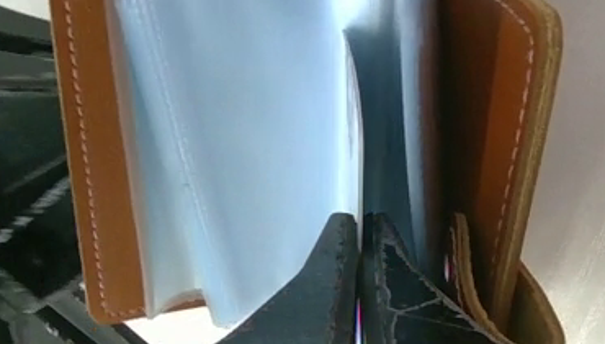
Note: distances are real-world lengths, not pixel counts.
Give an estimate of the distance between the spot at (306, 190) and the spot at (604, 33). Answer in a sentence.
distance from the spot at (306, 190) to the spot at (604, 33) is roughly 6.9 cm

Figure out whether the spot at (233, 231) or the spot at (507, 76) is nearer the camera. Answer in a sentence.
Of the spot at (507, 76) and the spot at (233, 231), the one in front from the camera's view is the spot at (507, 76).

Estimate how far from the lens the spot at (350, 241) is. Answer in a sentence.
Judging by eye, the spot at (350, 241) is 12.4 cm from the camera.

What's the range from the camera to the spot at (306, 190)? Answer in a sentence.
Seen from the camera, the spot at (306, 190) lies at a depth of 15.2 cm.

Is the camera closer to the spot at (110, 298) than to the spot at (604, 33)? Write 1 for yes and 0 for no.
0

Tell me the distance from the viewpoint to the spot at (304, 10). Answer in a sentence.
The camera sees the spot at (304, 10) at a depth of 13.9 cm.

How far apart are the spot at (507, 76) and the spot at (233, 231) in real space, point to point? Answer in a sentence.
The spot at (507, 76) and the spot at (233, 231) sit about 7.1 cm from each other.

